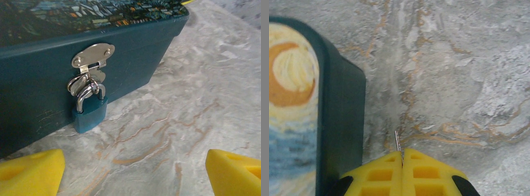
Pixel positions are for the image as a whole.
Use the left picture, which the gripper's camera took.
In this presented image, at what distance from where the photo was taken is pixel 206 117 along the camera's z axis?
0.539 ft

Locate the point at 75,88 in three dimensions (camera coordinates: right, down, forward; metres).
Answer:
(-0.030, -0.005, 0.083)

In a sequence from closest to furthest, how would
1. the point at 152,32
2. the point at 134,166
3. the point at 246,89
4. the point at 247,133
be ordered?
the point at 152,32 → the point at 134,166 → the point at 247,133 → the point at 246,89

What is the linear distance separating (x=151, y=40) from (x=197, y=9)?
32.9 cm

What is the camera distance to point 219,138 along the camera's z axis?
153mm

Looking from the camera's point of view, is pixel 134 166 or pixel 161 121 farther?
pixel 161 121

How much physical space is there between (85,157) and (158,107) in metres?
0.078

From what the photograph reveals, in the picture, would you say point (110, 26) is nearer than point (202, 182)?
Yes

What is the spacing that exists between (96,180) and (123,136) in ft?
0.119

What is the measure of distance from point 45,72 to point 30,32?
0.049 ft

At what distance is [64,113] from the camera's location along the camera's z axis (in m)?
0.100

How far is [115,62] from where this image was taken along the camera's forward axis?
96mm

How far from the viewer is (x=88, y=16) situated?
0.235 feet

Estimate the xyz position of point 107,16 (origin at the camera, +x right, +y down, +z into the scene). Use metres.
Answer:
(-0.012, -0.039, 0.077)

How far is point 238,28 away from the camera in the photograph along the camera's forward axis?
0.359 meters

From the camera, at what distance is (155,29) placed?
0.306 ft

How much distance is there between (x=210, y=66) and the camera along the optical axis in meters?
0.226
